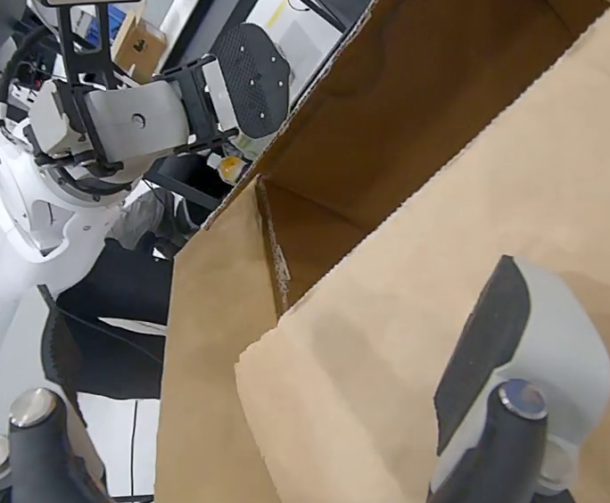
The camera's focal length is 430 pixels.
From the camera, how far is the surface at (471, 413)? Report lengths in inches. 3.1
So how far away from us is the surface at (103, 155) in this picture? Report lengths in inches. 8.9
What's the depth to the surface at (484, 176)? Report lengths in inches. 6.3
distance from camera to the surface at (473, 65)? Report lengths in inches. 12.6
I want to know how far the surface at (521, 426) is from the camera. Report lengths in inches. 2.8
